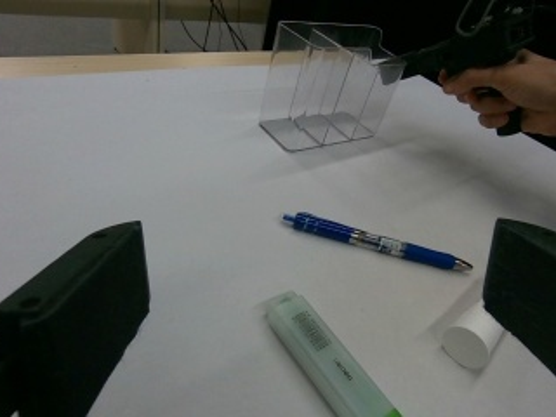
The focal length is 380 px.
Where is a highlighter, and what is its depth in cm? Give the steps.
Position in the image: (350, 390)
Endpoints: (310, 377), (345, 349)
Span in pixels = sqrt((345 - 310)^2 + (377 - 349)^2) = 45 px
True span ≈ 2.3 cm
Depth = focal length * true span / span in pixels = 380 * 2.3 / 45 = 19.4 cm
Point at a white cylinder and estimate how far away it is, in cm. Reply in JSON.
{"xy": [471, 336], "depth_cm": 21.4}
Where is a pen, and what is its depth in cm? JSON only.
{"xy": [306, 221], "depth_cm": 28.0}
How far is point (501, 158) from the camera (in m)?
0.466
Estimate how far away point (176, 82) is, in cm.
42.1
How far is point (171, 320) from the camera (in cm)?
20.5
